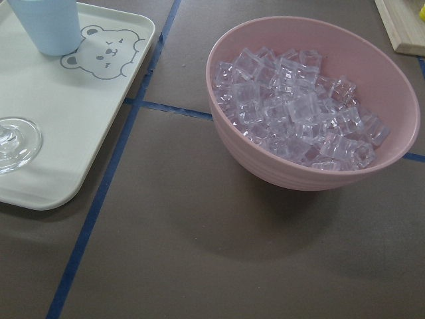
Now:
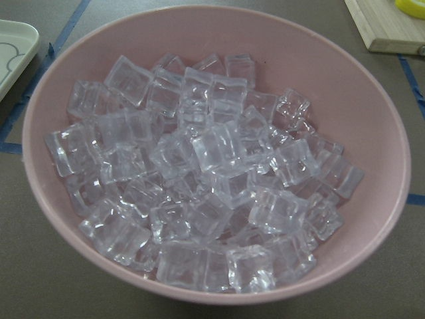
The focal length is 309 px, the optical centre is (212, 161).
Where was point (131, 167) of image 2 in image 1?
[252, 115]
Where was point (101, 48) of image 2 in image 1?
[230, 42]
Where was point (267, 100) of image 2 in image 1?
[328, 82]
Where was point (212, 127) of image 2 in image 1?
[298, 96]
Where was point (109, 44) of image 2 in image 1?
[234, 39]
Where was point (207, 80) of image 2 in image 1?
[292, 66]
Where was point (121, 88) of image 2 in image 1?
[240, 68]
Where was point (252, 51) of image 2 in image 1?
[319, 49]
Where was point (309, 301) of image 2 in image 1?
[348, 210]
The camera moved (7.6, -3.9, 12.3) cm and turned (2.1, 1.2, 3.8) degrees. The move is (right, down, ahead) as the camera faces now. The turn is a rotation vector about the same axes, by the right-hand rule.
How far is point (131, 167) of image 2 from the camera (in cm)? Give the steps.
Match in image 1: (252, 115)
Lens distortion: small
With the camera's turn undone = (252, 115) rotated by (-2.1, -1.2, -3.8) degrees = (243, 124)
Shift in x = 243 - 131 = 112 px
Pixels from centre = 243 - 212 = 31 px
Depth = (focal length × move right - pixels from centre × move ahead) / shift = (309 × 7.6 - 31 × 12.3) / 112 = (2348.4 - 381.3) / 112 = 1967.1 / 112 = 17.6 cm
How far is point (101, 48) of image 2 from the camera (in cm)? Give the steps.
Match in image 1: (230, 42)
Lens distortion: small
With the camera's turn undone = (230, 42) rotated by (-2.1, -1.2, -3.8) degrees = (216, 54)
Shift in x = 216 - 101 = 115 px
Pixels from centre = 216 - 212 = 4 px
Depth = (focal length × move right - pixels from centre × move ahead) / shift = (309 × 7.6 - 4 × 12.3) / 115 = (2348.4 - 49.2) / 115 = 2299.2 / 115 = 20.0 cm
